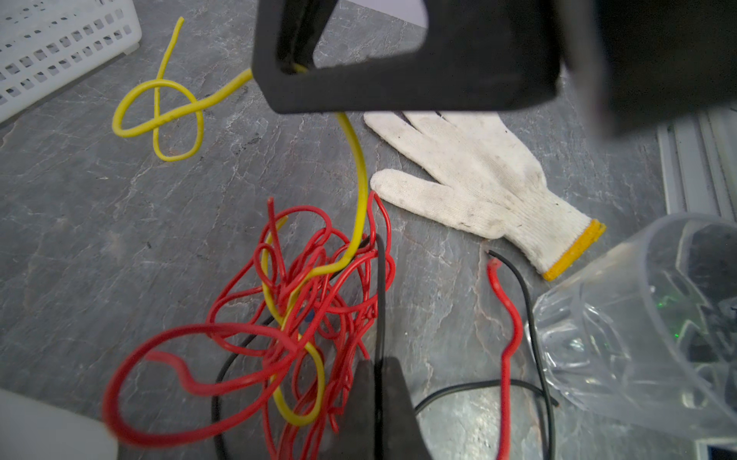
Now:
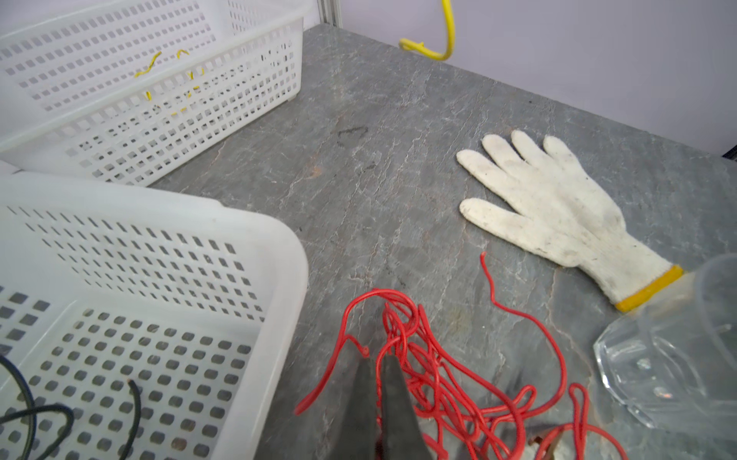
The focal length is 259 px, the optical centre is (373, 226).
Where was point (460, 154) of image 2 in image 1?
[367, 115]
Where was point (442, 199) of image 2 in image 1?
[349, 174]
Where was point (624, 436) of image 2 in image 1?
[559, 425]
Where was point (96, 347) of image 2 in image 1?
out of view
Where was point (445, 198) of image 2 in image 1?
[352, 173]
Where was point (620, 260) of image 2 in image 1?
[544, 222]
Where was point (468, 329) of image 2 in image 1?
[388, 341]
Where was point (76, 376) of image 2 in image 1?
out of view
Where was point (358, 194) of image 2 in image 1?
[237, 181]
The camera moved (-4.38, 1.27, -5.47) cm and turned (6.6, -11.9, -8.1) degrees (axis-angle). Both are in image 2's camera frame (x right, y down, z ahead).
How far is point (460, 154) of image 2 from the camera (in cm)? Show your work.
Same point in image 1: (367, 115)
Lens distortion: small
Corrected for the turn = (367, 115) rotated by (-6.6, 11.9, 8.1) degrees = (434, 151)
Shift in x = 434 - 460 = -26 px
Pixels from centre = 434 - 373 = 61 px
Depth = (focal length * move right - pixels from centre * move ahead) / shift = (259 * (-4.38) - 61 * (-5.47)) / (-26) = (-1134.42 - (-333.67)) / (-26) = -800.75 / (-26) = 30.8 cm
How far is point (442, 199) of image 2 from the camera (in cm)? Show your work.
Same point in image 1: (349, 174)
Lens distortion: small
Corrected for the turn = (349, 174) rotated by (-6.6, 11.9, 8.1) degrees = (408, 205)
Shift in x = 408 - 442 = -34 px
Pixels from centre = 408 - 373 = 35 px
Depth = (focal length * move right - pixels from centre * move ahead) / shift = (259 * (-4.38) - 35 * (-5.47)) / (-34) = (-1134.42 - (-191.45)) / (-34) = -942.97 / (-34) = 27.7 cm
